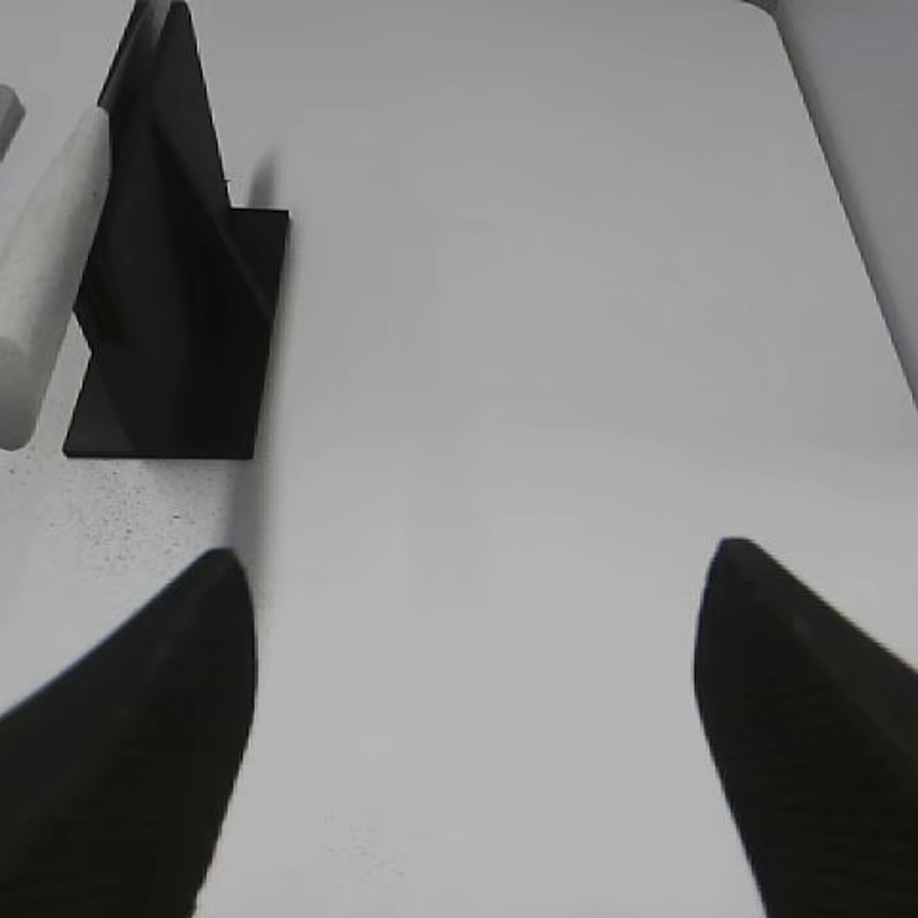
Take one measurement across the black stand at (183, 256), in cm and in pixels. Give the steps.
Physical size ≈ 17.2 cm
Opposite edges: (159, 457), (204, 83)
Size in pixels = √((204 - 159)² + (457 - 83)²) = 377 px
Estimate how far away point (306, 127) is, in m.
0.540
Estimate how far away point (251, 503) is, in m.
0.393
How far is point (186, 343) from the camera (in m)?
0.403
